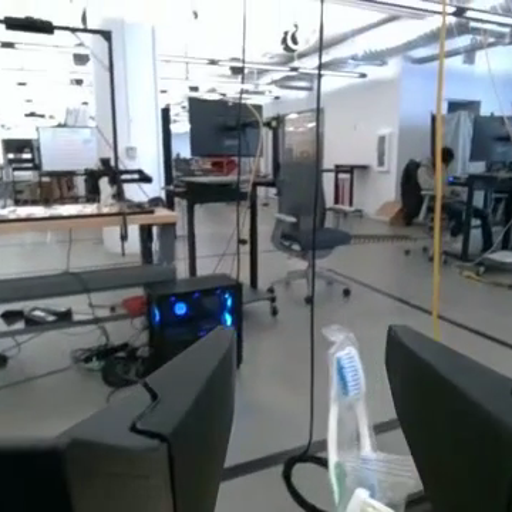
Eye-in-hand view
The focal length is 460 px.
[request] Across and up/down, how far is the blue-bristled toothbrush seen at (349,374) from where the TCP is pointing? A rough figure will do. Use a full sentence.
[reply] The horizontal and vertical correction to target the blue-bristled toothbrush seen at (349,374) is 4 cm right and 11 cm down.
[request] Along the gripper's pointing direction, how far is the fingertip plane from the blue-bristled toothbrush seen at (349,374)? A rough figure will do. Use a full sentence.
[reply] The along-axis distance from the fingertips to the blue-bristled toothbrush seen at (349,374) works out to 14 cm.
